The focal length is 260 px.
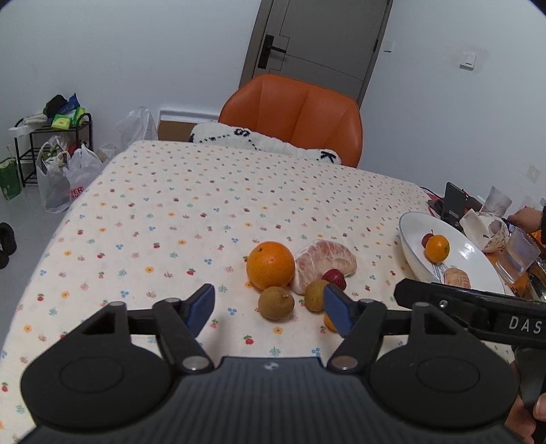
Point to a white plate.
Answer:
[410,239]

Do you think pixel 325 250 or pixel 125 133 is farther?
pixel 125 133

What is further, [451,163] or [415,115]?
[415,115]

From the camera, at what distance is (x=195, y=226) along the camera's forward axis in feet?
0.878

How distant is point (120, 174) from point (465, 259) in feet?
1.830

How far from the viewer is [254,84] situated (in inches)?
30.69

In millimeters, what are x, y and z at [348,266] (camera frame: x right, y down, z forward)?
(82, 40, 258)

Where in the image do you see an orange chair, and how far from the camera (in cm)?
(293, 116), 81.6 cm

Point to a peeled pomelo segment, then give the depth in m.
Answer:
(326, 263), 0.250 m

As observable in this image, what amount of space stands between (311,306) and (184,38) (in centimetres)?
168.7

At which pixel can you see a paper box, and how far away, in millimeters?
(484,226), 384 millimeters

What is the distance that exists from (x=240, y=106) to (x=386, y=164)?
41.10 inches

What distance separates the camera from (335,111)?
76.3cm

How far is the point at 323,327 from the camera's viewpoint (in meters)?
0.202

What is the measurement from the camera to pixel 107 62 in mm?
1128

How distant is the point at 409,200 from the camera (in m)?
0.510

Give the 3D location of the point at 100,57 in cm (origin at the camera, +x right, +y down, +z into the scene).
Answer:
(-111.3, -111.3, 108.6)

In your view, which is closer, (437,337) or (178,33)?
(437,337)

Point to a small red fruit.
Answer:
[335, 277]

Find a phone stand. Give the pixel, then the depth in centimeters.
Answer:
(455,201), 47.6 centimeters

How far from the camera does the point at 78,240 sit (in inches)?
7.93

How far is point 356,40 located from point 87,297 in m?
1.972

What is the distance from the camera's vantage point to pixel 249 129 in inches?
32.04
